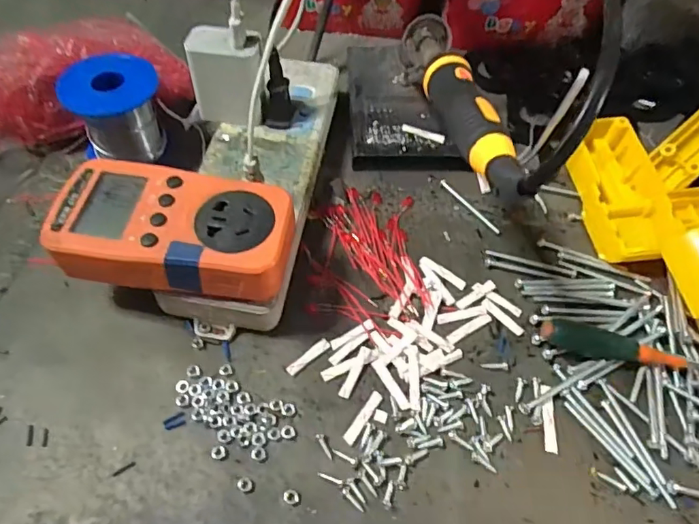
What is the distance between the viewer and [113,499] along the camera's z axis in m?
0.243

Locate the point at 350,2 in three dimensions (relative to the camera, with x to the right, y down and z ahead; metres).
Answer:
(0.001, -0.232, 0.456)

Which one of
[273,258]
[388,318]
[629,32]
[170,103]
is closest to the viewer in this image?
[273,258]

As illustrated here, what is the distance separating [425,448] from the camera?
27.0cm

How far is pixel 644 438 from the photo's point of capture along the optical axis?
0.281 meters

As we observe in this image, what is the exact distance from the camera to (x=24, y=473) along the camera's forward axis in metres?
0.246

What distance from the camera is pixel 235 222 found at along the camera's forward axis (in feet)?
0.866

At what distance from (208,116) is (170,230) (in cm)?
13.2

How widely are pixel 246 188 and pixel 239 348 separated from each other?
0.094m

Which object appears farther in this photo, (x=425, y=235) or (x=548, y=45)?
(x=548, y=45)

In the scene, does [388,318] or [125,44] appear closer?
[388,318]

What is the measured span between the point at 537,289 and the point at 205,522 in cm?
23.5

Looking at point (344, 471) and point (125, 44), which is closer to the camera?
point (344, 471)

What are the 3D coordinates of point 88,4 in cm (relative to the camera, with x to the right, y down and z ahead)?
(-25.3, -24.9, 47.4)

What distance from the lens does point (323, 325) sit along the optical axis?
311mm

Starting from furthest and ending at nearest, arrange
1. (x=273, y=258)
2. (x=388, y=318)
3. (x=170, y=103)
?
(x=170, y=103) → (x=388, y=318) → (x=273, y=258)

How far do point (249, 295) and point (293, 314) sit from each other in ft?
0.170

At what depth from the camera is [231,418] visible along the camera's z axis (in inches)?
10.60

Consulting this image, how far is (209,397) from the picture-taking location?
0.275 metres

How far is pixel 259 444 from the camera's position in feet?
0.866

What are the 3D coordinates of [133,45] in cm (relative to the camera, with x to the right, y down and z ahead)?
(-16.2, -16.3, 37.1)

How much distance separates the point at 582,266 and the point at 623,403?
92 mm

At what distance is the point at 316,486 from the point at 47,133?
31.4 cm
